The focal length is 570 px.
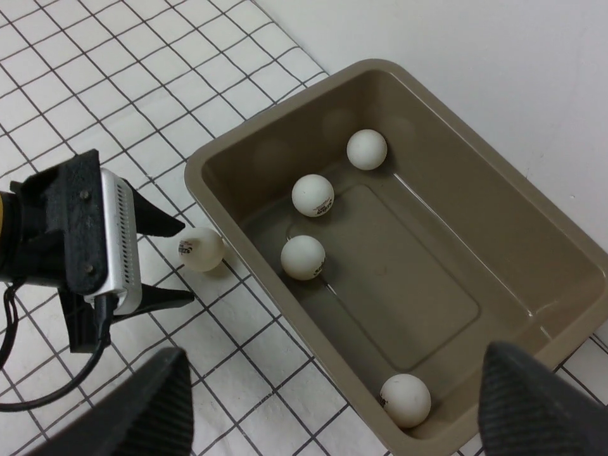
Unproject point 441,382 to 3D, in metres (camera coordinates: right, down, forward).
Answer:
(0.116, 0.131, 0.482)

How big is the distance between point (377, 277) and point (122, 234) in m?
0.260

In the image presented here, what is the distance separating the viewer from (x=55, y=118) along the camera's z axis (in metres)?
0.621

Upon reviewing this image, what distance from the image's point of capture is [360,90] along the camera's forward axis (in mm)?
548

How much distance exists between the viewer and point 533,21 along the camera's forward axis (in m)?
0.402

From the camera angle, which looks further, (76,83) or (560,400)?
(76,83)

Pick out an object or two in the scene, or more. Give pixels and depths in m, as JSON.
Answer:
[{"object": "box", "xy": [490, 209], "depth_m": 0.505}, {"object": "table tennis balls", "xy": [313, 195], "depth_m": 0.534}]

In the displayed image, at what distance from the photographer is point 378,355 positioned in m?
0.492

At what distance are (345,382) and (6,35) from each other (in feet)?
1.902

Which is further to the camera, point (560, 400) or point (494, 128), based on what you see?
point (494, 128)

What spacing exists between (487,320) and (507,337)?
0.88 inches

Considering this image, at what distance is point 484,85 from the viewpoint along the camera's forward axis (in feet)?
1.549

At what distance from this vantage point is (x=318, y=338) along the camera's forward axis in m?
0.405

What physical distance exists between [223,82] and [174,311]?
11.11 inches

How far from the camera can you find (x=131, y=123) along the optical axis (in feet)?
2.040

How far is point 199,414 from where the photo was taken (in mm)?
462

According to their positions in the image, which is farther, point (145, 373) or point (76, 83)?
point (76, 83)

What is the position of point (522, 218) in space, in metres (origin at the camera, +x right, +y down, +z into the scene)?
(0.184, -0.008, 0.479)
